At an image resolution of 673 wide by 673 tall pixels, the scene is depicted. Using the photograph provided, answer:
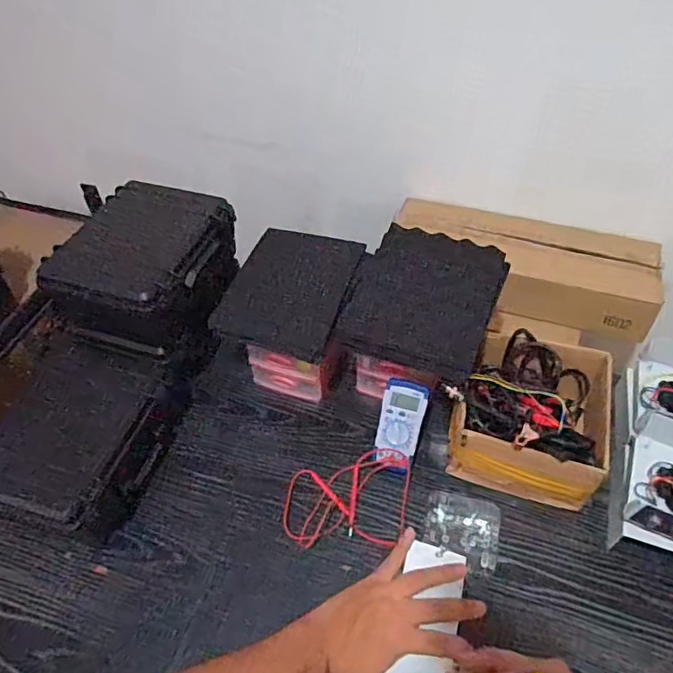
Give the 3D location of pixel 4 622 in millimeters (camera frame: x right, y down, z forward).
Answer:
(-442, 381, 710)

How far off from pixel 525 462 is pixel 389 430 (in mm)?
204

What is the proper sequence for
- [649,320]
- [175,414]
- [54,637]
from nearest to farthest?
[54,637] < [175,414] < [649,320]

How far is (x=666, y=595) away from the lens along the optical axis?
0.697 m

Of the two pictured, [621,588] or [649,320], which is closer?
[621,588]

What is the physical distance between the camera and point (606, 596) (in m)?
0.703

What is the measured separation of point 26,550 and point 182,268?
1.508 ft

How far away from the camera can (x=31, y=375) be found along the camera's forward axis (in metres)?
1.005

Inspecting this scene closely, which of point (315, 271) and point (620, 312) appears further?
point (620, 312)

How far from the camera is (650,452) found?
73.9 cm

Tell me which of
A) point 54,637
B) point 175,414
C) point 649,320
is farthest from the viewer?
point 649,320

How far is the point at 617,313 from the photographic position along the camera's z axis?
42.81 inches

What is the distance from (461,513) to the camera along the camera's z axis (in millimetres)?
776

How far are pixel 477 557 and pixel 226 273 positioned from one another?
575 mm

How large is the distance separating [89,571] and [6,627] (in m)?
0.117

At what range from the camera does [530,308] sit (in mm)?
1140

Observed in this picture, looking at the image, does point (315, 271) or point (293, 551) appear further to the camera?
point (315, 271)

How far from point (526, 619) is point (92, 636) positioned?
573mm

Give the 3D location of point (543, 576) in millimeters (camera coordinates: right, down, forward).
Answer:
(282, 328, 729)

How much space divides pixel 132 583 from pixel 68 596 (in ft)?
0.278

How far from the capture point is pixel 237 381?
0.884 meters

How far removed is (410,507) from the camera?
77.6cm

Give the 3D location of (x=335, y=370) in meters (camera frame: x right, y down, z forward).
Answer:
(-0.002, 0.057, 0.897)
